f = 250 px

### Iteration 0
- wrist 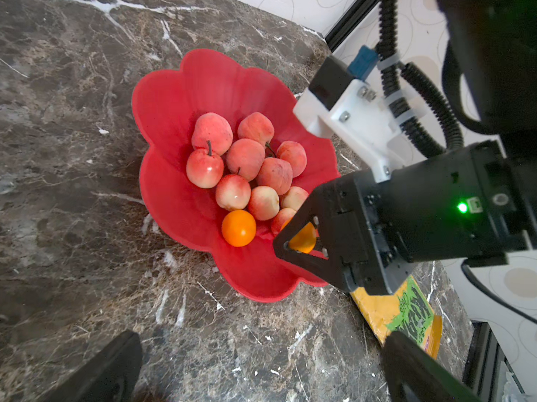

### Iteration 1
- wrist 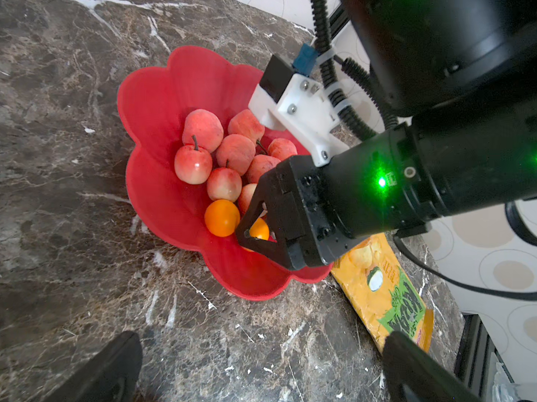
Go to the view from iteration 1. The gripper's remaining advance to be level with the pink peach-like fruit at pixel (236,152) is 18.9 cm.
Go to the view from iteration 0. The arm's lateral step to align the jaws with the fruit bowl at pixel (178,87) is 7.7 cm to the left.
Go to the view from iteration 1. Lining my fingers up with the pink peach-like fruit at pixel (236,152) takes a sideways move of 2.6 cm to the left.
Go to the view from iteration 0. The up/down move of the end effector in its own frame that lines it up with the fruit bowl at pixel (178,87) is 7.5 cm up.
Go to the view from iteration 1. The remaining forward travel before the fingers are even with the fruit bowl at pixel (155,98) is 17.6 cm.
